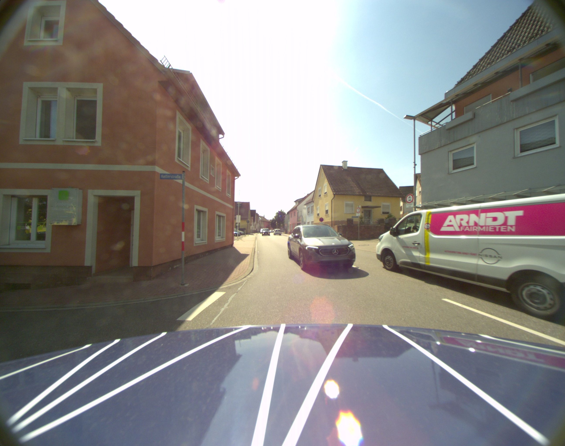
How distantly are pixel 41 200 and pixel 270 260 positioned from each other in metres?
7.68

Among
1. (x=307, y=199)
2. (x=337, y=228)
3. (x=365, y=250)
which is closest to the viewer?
(x=365, y=250)

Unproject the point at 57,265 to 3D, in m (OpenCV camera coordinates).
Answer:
(-5.56, 0.99, 4.88)

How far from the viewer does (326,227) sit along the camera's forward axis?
26.1 meters

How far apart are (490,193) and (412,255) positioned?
7.47m

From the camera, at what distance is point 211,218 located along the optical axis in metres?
10.4

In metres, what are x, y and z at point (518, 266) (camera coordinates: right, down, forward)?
(3.90, 0.69, 3.30)

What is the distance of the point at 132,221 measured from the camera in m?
4.92

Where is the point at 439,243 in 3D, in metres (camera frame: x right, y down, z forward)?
(3.80, 0.45, 4.85)

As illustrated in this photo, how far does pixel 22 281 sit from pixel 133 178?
3.72 meters

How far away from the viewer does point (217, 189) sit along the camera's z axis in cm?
1129

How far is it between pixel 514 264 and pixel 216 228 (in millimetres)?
12079

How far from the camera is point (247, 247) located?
664 inches

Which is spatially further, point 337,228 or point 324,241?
point 337,228

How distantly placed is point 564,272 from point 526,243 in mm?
538

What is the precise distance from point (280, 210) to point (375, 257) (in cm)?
6101

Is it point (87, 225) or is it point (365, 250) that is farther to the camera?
point (365, 250)

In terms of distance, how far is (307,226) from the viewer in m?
37.0

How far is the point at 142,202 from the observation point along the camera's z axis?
5190 millimetres

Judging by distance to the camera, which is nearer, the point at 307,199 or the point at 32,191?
the point at 32,191

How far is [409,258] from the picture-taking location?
559 centimetres

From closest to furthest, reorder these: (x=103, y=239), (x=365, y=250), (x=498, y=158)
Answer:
(x=103, y=239) < (x=498, y=158) < (x=365, y=250)

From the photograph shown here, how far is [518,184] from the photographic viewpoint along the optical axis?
27.4 feet
